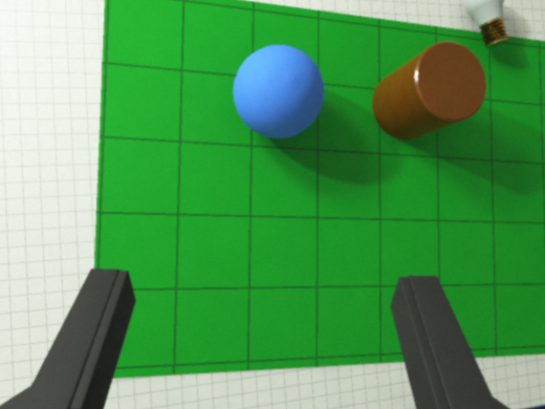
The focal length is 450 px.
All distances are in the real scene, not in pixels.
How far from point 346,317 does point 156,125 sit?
183 mm

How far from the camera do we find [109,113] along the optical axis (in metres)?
0.281

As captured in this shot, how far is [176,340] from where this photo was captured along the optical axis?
0.282 meters

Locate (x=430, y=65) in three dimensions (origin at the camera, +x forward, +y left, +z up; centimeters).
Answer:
(27.5, -9.6, 8.5)

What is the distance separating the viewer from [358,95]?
326 millimetres

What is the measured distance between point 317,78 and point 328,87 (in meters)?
0.059

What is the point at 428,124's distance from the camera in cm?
29.0

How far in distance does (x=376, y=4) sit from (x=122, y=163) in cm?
22.0

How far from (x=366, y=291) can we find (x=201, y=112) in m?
0.168

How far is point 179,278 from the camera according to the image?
285 mm

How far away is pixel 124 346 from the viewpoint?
274 millimetres

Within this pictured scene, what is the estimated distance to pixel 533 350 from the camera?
34.9 cm

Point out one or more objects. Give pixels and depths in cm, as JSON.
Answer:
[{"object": "bulb", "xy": [487, 11], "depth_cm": 33.4}, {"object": "ball", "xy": [278, 91], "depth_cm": 25.3}, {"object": "cylinder", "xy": [430, 91], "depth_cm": 27.4}]

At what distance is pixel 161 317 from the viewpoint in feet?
0.921

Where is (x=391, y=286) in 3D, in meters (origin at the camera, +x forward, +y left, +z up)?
(0.322, -0.085, -0.059)
